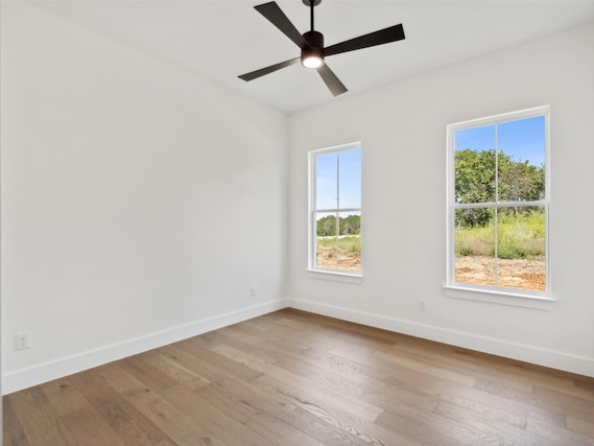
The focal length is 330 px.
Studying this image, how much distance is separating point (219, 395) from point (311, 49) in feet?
8.35

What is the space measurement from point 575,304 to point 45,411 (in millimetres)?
4071

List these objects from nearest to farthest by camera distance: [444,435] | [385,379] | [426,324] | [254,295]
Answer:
[444,435]
[385,379]
[426,324]
[254,295]

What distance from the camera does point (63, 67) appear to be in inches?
105

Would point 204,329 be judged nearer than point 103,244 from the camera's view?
No

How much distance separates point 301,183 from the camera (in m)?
4.70

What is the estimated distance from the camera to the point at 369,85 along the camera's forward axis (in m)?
3.82

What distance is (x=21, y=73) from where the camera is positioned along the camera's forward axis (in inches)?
96.5

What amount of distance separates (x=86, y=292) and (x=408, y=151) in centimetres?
345

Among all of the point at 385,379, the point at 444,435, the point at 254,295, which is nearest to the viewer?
the point at 444,435

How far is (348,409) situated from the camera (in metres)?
2.21

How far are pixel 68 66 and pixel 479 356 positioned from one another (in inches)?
173

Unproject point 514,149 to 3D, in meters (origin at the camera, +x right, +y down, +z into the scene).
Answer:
(2.05, -0.69, 3.12)

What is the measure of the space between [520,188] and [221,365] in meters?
3.16

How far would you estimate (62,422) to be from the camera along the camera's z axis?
2054 mm

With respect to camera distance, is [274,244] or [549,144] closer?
[549,144]

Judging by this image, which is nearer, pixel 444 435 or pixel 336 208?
pixel 444 435

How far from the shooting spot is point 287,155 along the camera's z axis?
4.85 metres

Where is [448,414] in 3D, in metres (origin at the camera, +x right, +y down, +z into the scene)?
(0.99, 1.25, 2.16)

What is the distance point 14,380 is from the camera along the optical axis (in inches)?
94.2

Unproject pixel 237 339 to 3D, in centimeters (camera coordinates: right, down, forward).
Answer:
(-63, 124, 347)

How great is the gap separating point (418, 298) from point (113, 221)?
315cm

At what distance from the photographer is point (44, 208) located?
2.56 metres
